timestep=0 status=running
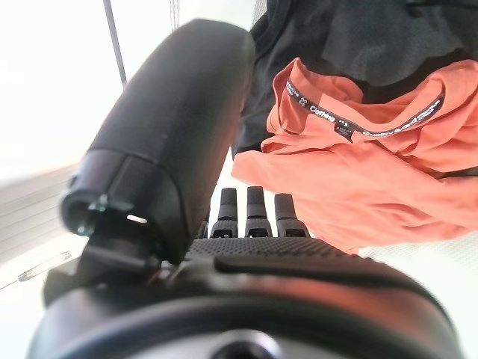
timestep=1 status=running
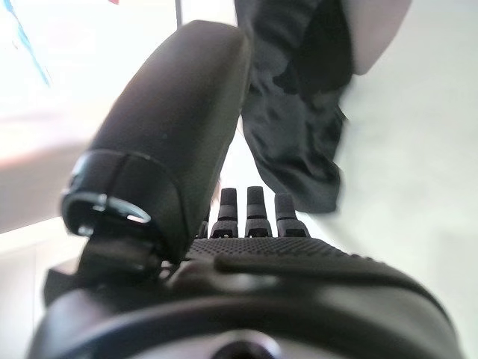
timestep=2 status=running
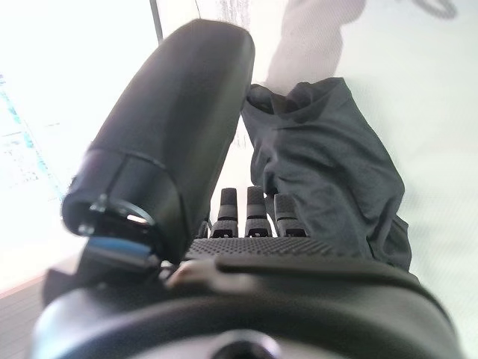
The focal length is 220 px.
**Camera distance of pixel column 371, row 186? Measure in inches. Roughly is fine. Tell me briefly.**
Around 11 inches.

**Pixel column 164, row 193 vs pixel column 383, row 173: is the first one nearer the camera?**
yes

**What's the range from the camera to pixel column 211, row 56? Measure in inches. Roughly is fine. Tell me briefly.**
Around 3 inches.

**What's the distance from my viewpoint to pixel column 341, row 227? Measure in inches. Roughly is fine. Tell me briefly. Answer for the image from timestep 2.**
Somewhere near 11 inches.

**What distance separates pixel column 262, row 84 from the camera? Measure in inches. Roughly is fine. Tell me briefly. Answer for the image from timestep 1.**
14 inches or so.

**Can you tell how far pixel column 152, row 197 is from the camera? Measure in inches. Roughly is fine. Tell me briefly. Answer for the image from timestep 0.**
Approximately 2 inches.

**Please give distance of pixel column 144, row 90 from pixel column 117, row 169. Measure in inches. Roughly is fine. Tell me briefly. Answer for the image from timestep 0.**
approx 1 inch

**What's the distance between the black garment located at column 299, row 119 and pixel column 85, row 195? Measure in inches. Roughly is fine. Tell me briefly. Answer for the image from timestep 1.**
Estimated: 13 inches.

